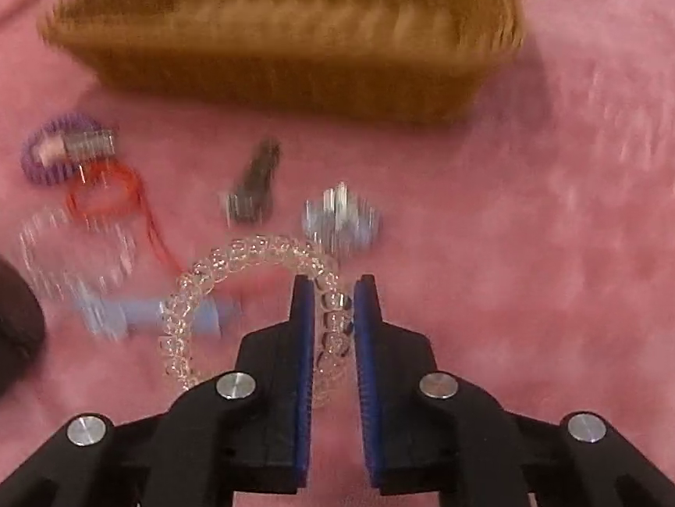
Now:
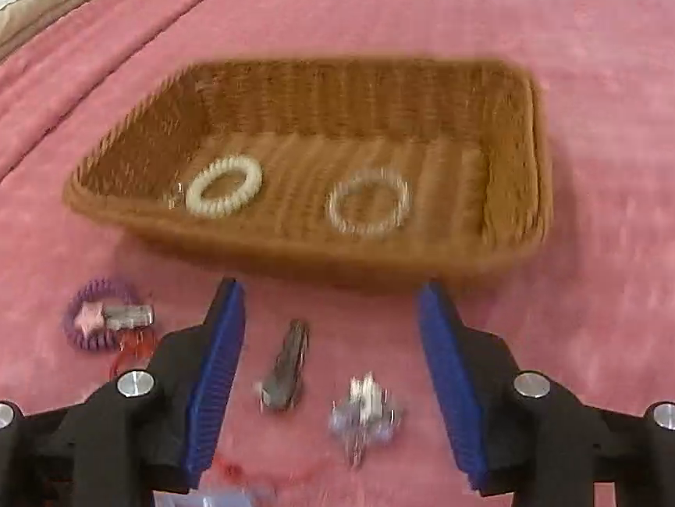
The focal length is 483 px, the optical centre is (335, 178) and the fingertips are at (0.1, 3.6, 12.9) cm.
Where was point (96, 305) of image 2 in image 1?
[58, 138]
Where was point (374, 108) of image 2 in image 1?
out of view
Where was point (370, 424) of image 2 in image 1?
[346, 228]
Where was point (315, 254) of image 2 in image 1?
[290, 54]
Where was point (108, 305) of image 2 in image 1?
[70, 138]
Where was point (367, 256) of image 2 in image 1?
[344, 54]
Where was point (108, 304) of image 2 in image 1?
[70, 137]
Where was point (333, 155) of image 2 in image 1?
[306, 13]
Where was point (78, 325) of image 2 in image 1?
[37, 155]
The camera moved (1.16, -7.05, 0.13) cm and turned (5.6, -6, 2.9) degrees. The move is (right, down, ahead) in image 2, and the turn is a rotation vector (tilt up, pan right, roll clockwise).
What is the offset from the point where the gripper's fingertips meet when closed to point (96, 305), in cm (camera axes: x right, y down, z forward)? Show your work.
Same point in image 1: (58, 138)
Lens distortion: too large to triangulate
Depth by eye ≈ 26.7 cm
Right of the camera ≈ -14.9 cm
Down from the camera ≈ 7.9 cm
Offset = (right, down, depth) - fingertips = (-14.9, 7.9, 26.7) - (0.1, 3.6, 12.9) = (-15.0, 4.3, 13.8) cm
Between the fingers? no
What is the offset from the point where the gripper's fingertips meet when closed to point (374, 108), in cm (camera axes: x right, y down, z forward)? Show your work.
Same point in image 1: out of view, so can't triangulate
Depth by eye ≈ 36.2 cm
Right of the camera = (x - centre x) · depth / focal length = (374 - 335) · 36.2 / 483 = 2.9 cm
Down from the camera = (y - centre y) · depth / focal length = (108 - 178) · 36.2 / 483 = -5.2 cm
Offset = (right, down, depth) - fingertips = (2.9, -5.2, 36.2) - (0.1, 3.6, 12.9) = (2.8, -8.8, 23.3) cm
Between the fingers? no
